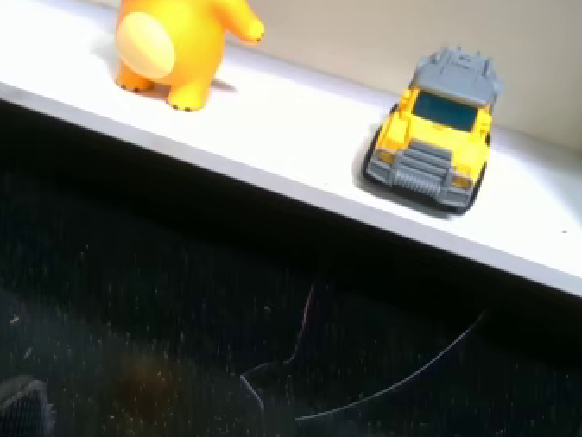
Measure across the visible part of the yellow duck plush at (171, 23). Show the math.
Real span ≈ 8.3 cm
Opposite edges: (118, 23), (261, 23)
Apparent span = 261 - 118 = 143 px
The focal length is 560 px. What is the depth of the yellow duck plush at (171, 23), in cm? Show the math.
Distance = focal length · real span / apparent span = 560 · 8.3 / 143 = 32.5 cm
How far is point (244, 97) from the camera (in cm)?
38.5
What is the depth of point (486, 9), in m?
0.399
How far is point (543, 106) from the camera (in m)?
0.418
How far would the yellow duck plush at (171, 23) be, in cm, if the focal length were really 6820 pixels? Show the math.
Distance = focal length · real span / apparent span = 6820 · 8.3 / 143 = 395.8 cm
